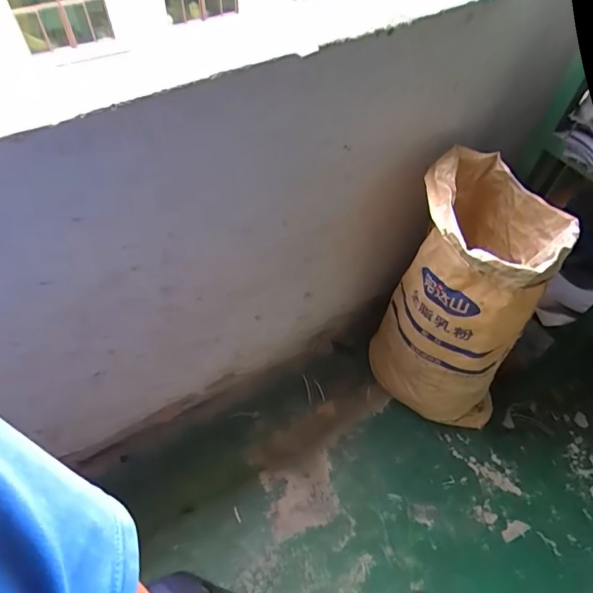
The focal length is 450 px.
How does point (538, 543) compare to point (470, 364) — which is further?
point (538, 543)

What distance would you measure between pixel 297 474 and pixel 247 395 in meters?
0.288

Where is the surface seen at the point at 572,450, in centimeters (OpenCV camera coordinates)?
(85.0, 47.6, 138.8)

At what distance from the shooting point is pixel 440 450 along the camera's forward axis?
1360mm

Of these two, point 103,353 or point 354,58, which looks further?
point 103,353

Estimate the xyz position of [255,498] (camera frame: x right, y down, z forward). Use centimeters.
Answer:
(-11.4, 56.1, 124.6)

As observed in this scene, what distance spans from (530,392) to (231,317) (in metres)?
1.048

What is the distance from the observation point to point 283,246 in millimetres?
969

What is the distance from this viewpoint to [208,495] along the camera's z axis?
4.084 ft

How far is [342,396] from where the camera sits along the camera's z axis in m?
1.466

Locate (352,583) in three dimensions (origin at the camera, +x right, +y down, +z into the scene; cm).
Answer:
(14.4, 73.4, 115.1)

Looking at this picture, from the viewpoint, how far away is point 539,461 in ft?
4.477

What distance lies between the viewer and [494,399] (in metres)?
1.417

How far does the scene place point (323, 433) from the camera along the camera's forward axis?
4.411ft

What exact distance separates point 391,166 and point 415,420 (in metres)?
0.786

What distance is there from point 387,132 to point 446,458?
0.963 meters

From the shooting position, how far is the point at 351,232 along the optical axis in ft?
3.695

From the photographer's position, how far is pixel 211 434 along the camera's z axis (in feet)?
4.348

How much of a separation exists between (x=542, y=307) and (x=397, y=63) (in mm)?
706

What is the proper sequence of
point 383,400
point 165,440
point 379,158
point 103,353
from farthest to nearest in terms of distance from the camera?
point 383,400 → point 165,440 → point 379,158 → point 103,353

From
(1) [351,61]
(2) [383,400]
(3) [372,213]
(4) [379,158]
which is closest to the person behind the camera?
(1) [351,61]

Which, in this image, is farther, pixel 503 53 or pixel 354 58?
pixel 503 53

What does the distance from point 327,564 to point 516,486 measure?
0.603 metres
